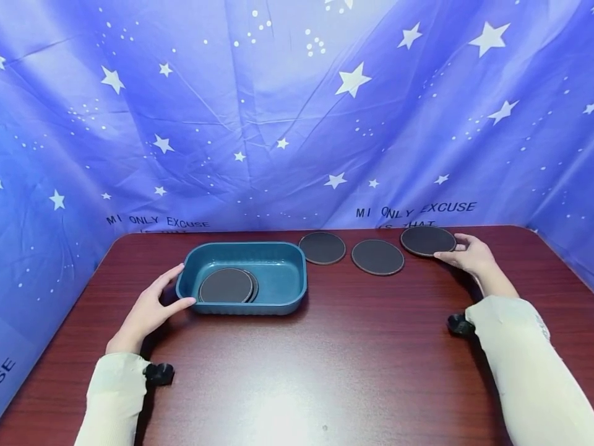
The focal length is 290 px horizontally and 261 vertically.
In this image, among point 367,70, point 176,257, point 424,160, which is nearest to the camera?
point 367,70

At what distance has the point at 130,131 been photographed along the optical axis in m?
0.515

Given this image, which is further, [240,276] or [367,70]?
[240,276]

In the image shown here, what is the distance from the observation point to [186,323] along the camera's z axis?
1.733ft

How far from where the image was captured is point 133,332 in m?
0.438

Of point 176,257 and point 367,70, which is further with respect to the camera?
point 176,257

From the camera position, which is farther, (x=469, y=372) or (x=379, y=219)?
(x=379, y=219)

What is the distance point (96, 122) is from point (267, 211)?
380 millimetres

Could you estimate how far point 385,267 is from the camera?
0.631 metres

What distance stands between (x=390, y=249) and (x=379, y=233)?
64mm

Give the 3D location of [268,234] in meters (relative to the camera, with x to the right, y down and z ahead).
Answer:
(-0.073, 0.032, 0.732)

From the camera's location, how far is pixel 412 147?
0.585 meters

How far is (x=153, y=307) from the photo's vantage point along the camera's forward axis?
470 mm

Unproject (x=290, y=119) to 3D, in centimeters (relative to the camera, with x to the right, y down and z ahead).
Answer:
(-1.0, -18.4, 46.3)

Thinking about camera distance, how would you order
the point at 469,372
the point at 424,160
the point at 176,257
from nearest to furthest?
1. the point at 469,372
2. the point at 424,160
3. the point at 176,257

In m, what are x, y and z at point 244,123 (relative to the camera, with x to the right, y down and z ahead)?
(-0.087, -0.183, 0.473)

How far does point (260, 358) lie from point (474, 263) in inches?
16.06

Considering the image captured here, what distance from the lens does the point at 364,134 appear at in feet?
1.685

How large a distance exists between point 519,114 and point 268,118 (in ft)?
1.386

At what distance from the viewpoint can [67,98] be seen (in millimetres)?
448

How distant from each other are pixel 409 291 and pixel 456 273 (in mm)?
107

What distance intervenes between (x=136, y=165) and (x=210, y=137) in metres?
0.214

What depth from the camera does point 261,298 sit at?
0.553 metres
